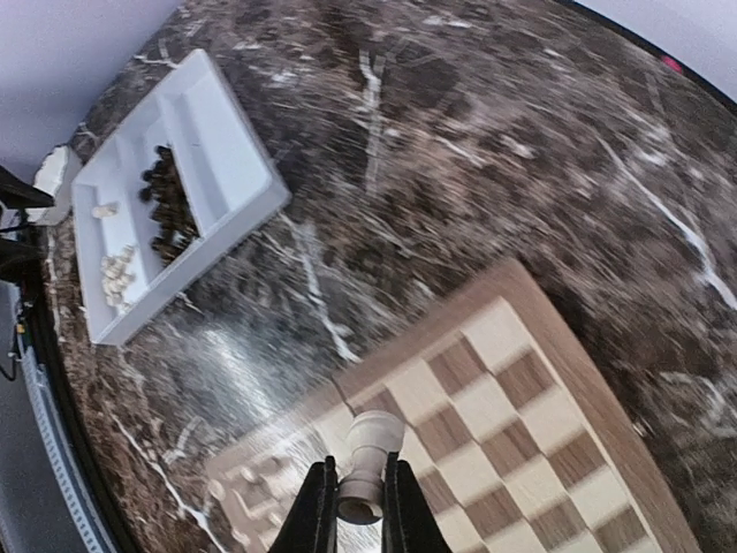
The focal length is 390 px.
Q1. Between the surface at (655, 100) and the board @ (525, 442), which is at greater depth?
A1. the surface at (655, 100)

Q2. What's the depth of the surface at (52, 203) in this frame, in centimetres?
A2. 27.2 cm

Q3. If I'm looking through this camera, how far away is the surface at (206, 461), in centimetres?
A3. 31.1 cm

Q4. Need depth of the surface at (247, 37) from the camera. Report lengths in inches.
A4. 17.1 in

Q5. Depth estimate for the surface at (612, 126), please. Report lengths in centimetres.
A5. 25.0 cm

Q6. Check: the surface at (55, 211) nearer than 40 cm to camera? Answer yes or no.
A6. no

